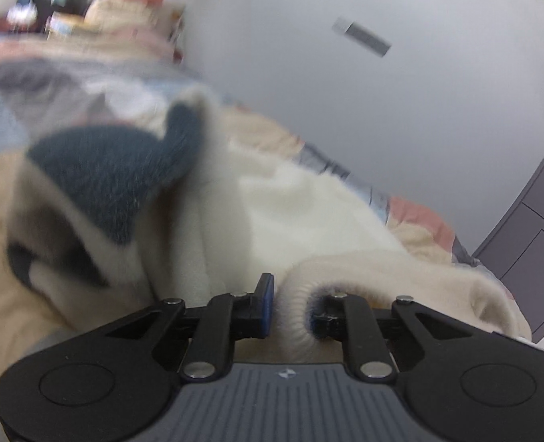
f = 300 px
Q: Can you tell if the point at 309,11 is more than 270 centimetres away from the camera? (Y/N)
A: N
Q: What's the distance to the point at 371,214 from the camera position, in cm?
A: Its depth is about 55.8 centimetres.
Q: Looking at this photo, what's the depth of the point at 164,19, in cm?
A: Its depth is about 159.9 centimetres.
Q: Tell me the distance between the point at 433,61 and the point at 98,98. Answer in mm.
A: 1696 millimetres or so.
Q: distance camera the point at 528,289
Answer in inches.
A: That's 41.3 inches.
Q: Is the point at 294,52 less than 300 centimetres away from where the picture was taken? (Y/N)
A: Y
